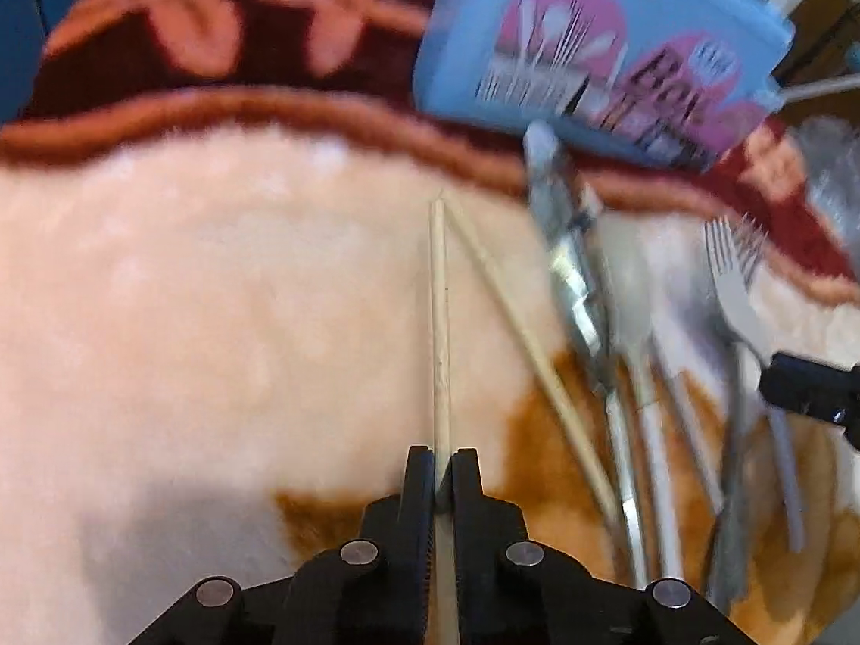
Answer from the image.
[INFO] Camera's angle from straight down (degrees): 26
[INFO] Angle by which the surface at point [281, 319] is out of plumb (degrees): 90
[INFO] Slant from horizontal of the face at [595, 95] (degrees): 88
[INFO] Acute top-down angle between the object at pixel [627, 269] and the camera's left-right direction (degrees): 85
